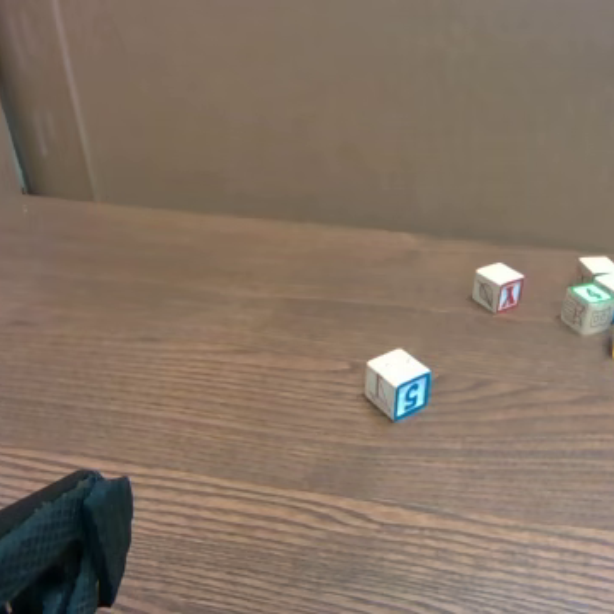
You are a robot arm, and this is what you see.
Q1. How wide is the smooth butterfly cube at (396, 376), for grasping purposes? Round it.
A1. About 5 centimetres across.

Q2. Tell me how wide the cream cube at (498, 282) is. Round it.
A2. Somewhere near 4 centimetres.

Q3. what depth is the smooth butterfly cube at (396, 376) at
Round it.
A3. About 35 centimetres from the camera.

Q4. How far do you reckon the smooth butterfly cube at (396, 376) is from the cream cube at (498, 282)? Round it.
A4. Looks like 16 centimetres.

